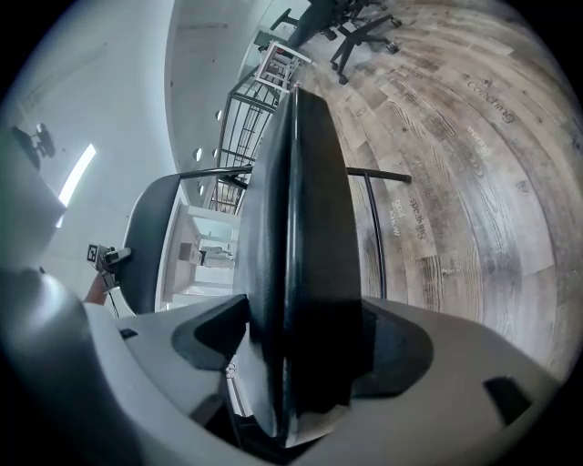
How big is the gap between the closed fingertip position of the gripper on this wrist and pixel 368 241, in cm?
44.3

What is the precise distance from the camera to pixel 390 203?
39.5 centimetres

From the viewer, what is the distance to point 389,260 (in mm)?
369

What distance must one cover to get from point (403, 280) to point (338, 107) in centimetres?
103.8

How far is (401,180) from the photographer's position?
1.177ft

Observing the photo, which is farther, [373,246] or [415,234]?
[373,246]

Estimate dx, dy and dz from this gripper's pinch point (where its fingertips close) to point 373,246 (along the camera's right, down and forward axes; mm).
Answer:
(288, 7, 322)

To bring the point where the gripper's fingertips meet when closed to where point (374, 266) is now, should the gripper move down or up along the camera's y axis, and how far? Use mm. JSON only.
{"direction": "down", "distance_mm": 72}

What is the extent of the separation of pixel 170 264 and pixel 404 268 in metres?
0.999

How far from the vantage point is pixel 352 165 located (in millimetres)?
570

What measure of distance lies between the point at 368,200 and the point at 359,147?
0.276m

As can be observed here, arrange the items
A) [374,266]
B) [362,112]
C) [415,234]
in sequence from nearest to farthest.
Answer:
[415,234] → [374,266] → [362,112]

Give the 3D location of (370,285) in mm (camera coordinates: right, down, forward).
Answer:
(268, 193, 408)

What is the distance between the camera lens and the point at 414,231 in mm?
316

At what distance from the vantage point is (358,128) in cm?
55.2

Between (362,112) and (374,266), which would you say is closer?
(374,266)

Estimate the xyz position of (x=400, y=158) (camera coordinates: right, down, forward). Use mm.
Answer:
(376, -242, 369)

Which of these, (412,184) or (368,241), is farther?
(368,241)

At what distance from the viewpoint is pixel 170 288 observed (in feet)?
1.814

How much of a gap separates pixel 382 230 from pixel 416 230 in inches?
4.46

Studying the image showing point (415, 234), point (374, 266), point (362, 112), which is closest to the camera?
point (415, 234)

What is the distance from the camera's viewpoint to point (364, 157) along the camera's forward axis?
511mm

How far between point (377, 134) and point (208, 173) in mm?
666

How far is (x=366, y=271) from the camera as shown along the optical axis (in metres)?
0.432

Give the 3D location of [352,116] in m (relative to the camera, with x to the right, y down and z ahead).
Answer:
(0.337, -0.627, 0.596)

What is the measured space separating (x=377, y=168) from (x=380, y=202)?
141 millimetres
